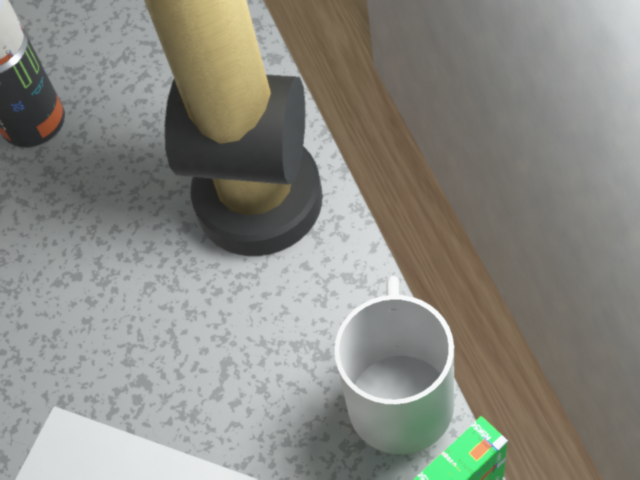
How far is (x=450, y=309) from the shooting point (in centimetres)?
183.9

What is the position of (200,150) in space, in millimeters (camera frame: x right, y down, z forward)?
(-96, -72, 915)

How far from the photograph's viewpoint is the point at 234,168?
36.33 inches

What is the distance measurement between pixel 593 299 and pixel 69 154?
2.171 feet

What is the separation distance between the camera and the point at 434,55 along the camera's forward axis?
5.448ft

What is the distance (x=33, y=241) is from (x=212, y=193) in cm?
18.0

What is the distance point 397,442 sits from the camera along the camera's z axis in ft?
2.935

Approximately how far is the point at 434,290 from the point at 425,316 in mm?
991

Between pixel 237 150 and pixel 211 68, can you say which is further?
pixel 237 150

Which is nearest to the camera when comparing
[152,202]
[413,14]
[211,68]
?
[211,68]

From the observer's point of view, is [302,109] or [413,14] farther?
[413,14]

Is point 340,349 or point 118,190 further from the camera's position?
point 118,190

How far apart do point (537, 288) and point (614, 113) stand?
547 mm

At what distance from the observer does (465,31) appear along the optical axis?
146.7cm

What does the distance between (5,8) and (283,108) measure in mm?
272

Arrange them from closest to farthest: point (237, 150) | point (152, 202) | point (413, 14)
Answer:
point (237, 150), point (152, 202), point (413, 14)

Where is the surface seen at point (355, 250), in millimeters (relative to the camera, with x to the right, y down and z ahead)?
(32, 9, 1017)

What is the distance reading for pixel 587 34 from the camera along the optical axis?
3.577 ft

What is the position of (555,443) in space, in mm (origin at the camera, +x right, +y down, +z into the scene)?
(354, 306, 1709)

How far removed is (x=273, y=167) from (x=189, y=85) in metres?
0.106

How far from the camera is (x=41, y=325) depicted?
39.93 inches

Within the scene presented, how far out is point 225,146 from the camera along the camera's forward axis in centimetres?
91.0

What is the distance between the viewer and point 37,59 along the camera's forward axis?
1.053 meters
